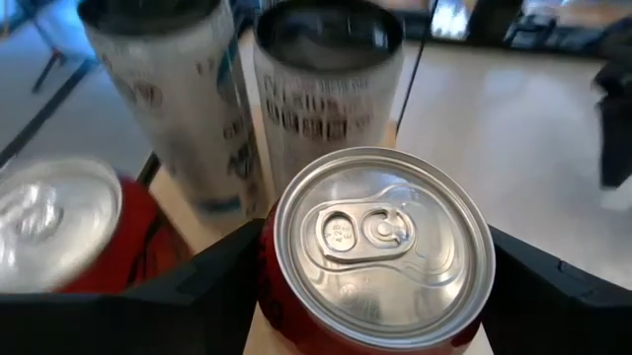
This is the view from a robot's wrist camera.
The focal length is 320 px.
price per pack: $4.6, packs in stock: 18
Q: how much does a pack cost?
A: a pack costs $4.6.
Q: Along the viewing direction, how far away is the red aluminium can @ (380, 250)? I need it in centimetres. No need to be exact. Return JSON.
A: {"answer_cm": 8}
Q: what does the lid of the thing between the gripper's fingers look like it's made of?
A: it looks like shiny metal, probably aluminium.
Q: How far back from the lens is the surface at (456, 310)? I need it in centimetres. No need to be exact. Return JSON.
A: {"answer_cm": 7}
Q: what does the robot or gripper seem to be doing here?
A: it seems to be picking up or placing a drink can.
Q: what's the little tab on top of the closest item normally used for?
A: opening it
